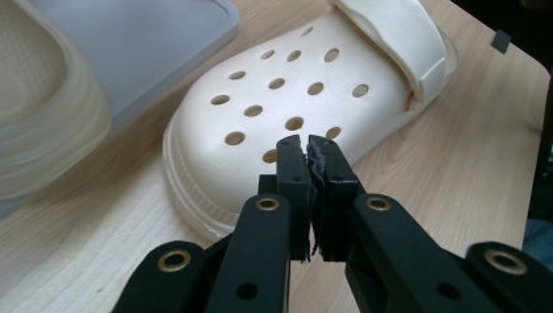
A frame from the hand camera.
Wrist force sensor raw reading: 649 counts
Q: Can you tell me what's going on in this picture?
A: A black two-fingered gripper reaches in from the bottom of the view over a pale wood-grain surface. In front of it is a cream-coloured shoe with round holes across its top, and part of another pale shoe shows at the left edge. A flat grey-blue object with a rounded corner lies behind them.
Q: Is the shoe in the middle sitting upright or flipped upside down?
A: Upright, sole down
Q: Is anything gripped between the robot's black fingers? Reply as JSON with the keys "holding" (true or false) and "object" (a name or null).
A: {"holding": false, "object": null}
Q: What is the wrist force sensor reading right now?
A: The wrist force sensor reads 649 counts.
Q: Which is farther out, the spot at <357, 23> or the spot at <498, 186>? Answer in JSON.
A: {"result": "spot at <498, 186>"}
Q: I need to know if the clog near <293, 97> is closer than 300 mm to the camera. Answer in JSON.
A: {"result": true}
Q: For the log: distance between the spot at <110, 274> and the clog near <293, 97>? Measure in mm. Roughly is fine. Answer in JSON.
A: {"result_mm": 135}
